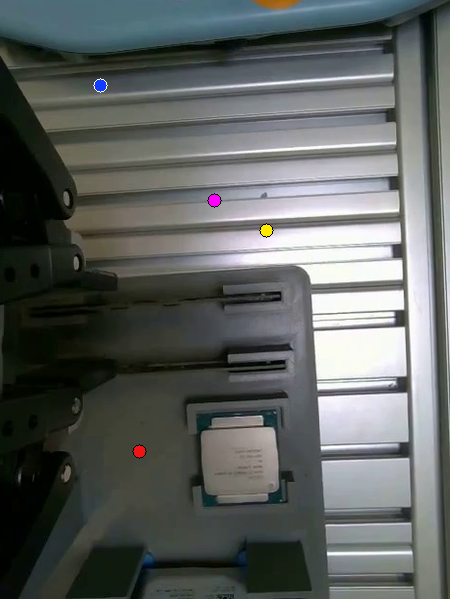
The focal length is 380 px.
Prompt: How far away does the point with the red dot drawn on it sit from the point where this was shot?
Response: 22.5 cm

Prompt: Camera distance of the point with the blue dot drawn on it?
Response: 22.9 cm

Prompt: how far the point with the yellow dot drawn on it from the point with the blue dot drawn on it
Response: 13.6 cm

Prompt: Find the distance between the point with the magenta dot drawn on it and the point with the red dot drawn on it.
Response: 15.8 cm

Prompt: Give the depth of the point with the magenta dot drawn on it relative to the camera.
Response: 23.2 cm

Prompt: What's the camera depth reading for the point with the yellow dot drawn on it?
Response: 23.0 cm

